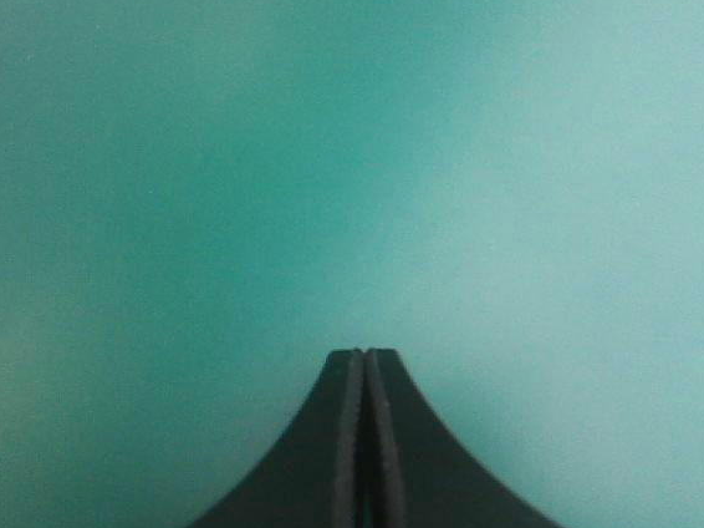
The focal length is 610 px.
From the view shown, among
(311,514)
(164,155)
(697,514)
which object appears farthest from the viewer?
(164,155)

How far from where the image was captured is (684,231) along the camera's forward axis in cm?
12.3

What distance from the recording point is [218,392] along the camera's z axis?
12.4cm

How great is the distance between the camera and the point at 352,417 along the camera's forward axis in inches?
3.68

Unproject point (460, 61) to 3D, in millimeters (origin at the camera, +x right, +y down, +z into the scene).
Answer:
(24, -45, 136)

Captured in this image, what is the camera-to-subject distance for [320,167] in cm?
13.4

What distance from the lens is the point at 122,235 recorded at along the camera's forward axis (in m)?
0.134

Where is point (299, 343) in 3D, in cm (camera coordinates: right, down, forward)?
(-1.1, 1.6, 12.5)

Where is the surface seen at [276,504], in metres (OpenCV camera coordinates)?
(-0.009, 0.027, 0.072)

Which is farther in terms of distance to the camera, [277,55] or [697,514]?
[277,55]

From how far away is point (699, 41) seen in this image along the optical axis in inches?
5.20

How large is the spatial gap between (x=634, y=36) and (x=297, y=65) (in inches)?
2.95

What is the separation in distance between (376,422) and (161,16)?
0.110 meters

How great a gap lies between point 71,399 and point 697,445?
0.120 m

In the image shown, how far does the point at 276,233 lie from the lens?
5.15 inches

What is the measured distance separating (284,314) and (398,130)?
0.155 ft

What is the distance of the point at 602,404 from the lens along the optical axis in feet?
0.386

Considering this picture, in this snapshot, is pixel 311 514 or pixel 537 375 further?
pixel 537 375

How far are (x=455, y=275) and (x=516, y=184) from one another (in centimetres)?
2.3

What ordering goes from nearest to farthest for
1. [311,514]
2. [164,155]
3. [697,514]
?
[311,514]
[697,514]
[164,155]

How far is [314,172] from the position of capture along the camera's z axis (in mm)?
134

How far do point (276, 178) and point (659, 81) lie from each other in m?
0.085
